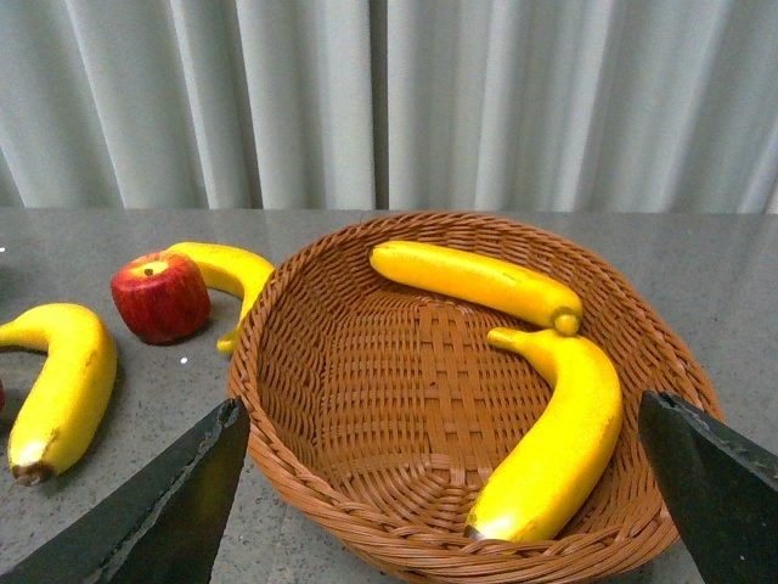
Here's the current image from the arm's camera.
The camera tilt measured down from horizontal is 30°.
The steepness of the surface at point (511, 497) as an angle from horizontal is 5°.
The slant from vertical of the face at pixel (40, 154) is 2°.
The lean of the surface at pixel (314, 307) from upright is 27°.
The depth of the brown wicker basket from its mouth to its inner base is 5.7 cm.
